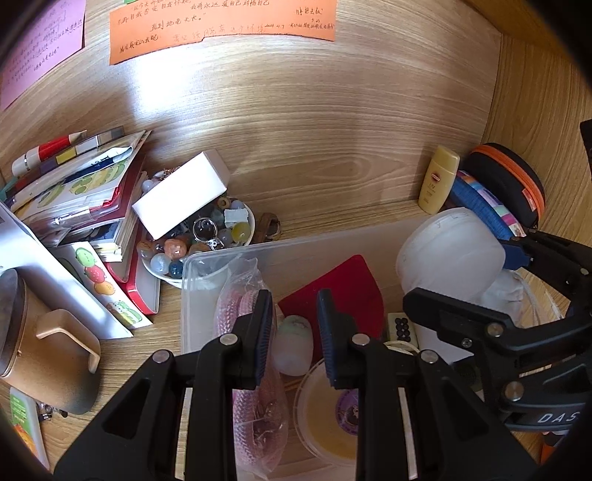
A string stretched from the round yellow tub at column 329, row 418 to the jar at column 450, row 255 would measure 9.7cm.
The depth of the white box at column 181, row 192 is 14.4cm.
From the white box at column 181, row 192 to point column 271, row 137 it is 11.1cm.
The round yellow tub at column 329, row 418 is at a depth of 7.9cm.
